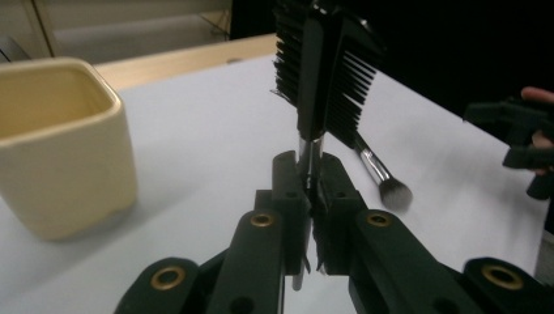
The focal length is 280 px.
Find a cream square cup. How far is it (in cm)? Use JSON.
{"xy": [59, 144], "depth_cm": 17.0}
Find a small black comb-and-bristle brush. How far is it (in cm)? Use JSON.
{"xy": [325, 66], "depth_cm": 7.0}
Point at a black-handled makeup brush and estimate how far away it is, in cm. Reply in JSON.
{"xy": [380, 175], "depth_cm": 34.8}
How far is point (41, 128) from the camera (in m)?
0.23
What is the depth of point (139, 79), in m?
0.42
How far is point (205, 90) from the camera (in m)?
0.41
